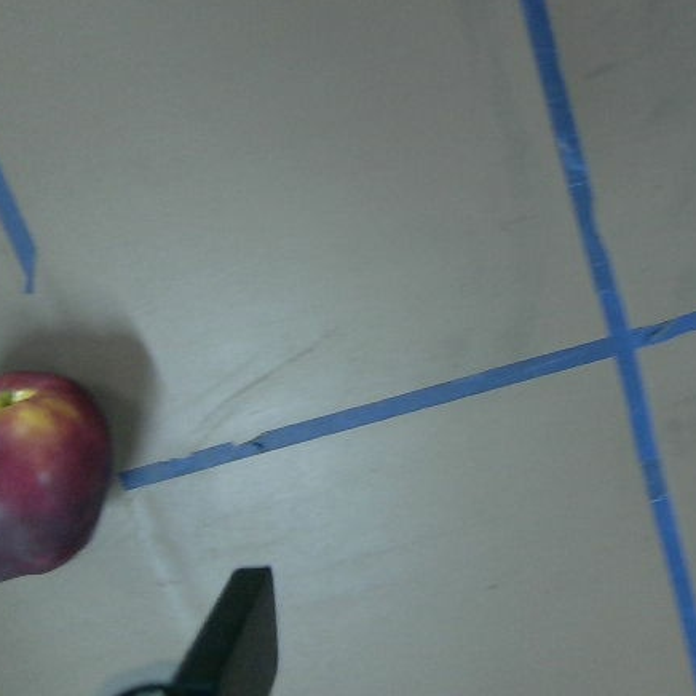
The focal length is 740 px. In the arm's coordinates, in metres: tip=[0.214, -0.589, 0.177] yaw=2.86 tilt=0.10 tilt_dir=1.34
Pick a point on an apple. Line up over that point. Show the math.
Apple: at (16, 441)
Going straight down, the gripper lands at: (467, 359)
Error right in the picture ~ -0.186 m
Error up in the picture ~ -0.019 m
Picture right, in the arm's axes = (cos(yaw), sin(yaw)) = (cos(2.86), sin(2.86)) = (-0.961, 0.278)
Picture up, in the arm's axes = (-sin(yaw), cos(yaw)) = (-0.278, -0.961)
Move = error right * picture right + error up * picture up = -0.186 * (-0.961, 0.278) + (-0.019) * (-0.278, -0.961) = (0.184, -0.033) m
New position = tip + move = (0.214, -0.589) + (0.184, -0.033) = (0.398, -0.622) m
Distance to move = sqrt(0.184**2 + (-0.033)**2) = 0.187 m
Lined up before the move (within 0.02 m)? 0.187 >= 0.02, so no
